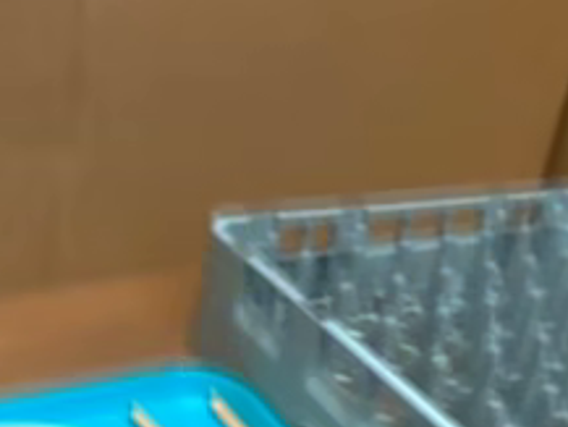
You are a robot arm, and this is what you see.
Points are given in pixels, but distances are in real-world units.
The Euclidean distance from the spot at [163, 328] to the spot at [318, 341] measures 186 mm.
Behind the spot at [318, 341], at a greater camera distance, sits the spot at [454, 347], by 149 mm.
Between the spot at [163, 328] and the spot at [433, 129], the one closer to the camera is the spot at [163, 328].
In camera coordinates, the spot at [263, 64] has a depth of 773 mm.
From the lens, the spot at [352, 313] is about 744 mm away.
